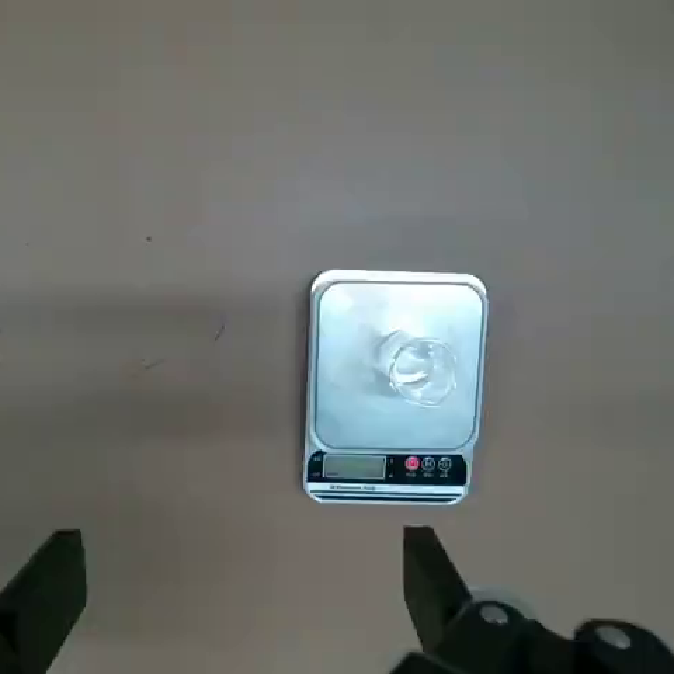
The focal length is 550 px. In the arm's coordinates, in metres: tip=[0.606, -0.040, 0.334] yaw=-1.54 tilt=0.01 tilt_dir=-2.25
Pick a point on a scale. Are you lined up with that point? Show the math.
Scale: pixel (396, 337)
Going straight down, the gripper lands at: (265, 355)
Offset right in the image ≈ 0.107 m
Offset up in the image ≈ 0.019 m
Image right, in the arm's axes = (cos(yaw), sin(yaw)) = (cos(-1.54), sin(-1.54)) = (0.031, -1.000)
Image up, in the arm's axes = (-sin(yaw), cos(yaw)) = (1.000, 0.031)
Move = offset right × image right + offset up × image up = 0.107 × (0.031, -1.000) + 0.019 × (1.000, 0.031) = (0.022, -0.106) m
Goal = tip + move = (0.606, -0.040) + (0.022, -0.106) = (0.628, -0.146) m
Length of the move = √(0.022² + (-0.106)²) = 0.108 m
Lined up (within 0.02 m)? 0.108 ≥ 0.02, so no
